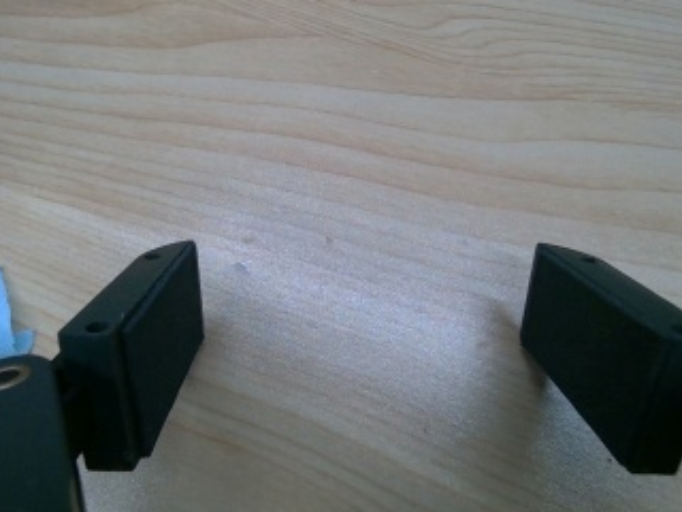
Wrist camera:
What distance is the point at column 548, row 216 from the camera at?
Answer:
118 mm.
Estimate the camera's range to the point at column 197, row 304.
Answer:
88 mm.
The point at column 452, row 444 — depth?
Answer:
91 mm.
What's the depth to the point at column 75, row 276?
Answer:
105 mm.
